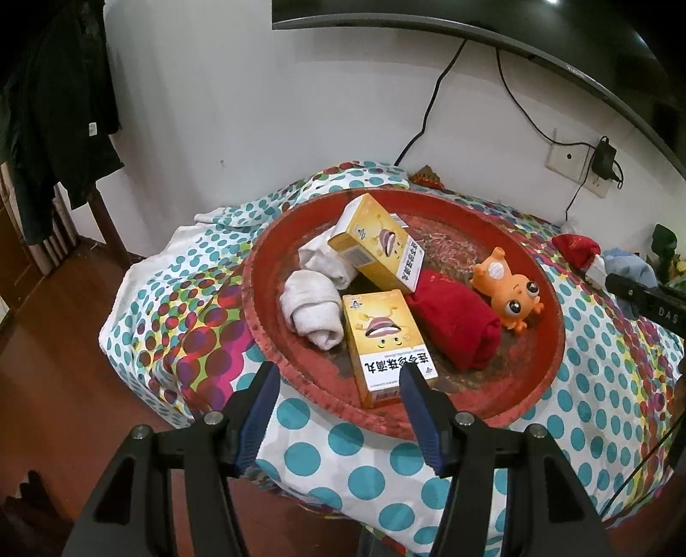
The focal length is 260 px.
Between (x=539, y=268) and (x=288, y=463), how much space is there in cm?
31.9

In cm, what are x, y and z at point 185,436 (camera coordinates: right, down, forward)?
(-5.1, 4.6, 6.7)

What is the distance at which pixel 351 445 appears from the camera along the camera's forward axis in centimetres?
15.9

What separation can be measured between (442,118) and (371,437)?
49.2 centimetres

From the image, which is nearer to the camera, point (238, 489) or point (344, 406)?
point (344, 406)

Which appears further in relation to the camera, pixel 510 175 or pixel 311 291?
pixel 510 175

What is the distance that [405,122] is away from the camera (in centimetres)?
39.8

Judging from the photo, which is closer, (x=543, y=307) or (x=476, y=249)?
(x=543, y=307)

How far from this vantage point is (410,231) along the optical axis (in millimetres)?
339

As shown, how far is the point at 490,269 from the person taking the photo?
0.230 m

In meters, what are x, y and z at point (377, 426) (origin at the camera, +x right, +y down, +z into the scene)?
(0.022, 0.073, 0.134)

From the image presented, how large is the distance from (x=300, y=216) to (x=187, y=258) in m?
0.363

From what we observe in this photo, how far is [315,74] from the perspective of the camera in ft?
1.219

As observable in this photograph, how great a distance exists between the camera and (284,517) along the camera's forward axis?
527mm

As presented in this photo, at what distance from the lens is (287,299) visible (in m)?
0.212

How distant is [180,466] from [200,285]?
15.00 inches

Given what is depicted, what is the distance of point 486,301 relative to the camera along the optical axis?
0.826 feet
